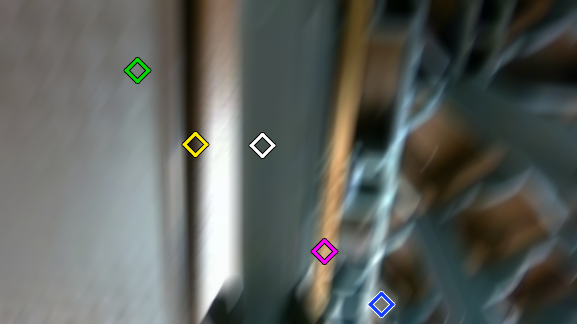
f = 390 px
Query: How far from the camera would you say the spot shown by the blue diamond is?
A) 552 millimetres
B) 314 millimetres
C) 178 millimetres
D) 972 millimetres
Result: C)
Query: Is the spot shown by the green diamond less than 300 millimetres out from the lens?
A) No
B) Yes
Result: B)
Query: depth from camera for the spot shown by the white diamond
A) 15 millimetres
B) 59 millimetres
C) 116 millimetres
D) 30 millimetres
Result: B)
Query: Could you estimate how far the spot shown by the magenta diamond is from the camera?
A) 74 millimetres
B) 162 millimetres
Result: B)
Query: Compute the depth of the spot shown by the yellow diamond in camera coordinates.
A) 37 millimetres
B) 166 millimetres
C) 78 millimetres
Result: B)
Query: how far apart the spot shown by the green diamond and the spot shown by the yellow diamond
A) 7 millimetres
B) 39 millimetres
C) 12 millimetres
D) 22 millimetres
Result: B)
